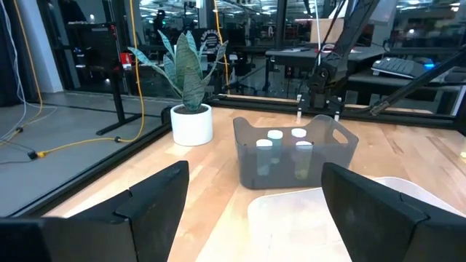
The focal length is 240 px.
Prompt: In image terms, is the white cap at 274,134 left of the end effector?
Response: nope

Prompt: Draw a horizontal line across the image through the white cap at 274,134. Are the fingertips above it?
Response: nope

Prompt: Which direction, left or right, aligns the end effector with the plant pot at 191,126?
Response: left

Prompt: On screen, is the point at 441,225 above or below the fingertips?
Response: below

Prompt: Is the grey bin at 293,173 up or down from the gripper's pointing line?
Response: down

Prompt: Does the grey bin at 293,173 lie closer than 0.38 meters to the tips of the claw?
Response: yep

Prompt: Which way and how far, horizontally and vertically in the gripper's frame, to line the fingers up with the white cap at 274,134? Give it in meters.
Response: right: 0.061 meters, down: 0.096 meters

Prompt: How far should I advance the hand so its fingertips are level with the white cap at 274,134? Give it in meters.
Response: about 0.315 meters

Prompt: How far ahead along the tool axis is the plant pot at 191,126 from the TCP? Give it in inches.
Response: about 16.3 inches

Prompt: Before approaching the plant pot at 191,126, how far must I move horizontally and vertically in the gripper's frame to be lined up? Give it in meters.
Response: left: 0.110 meters, down: 0.113 meters

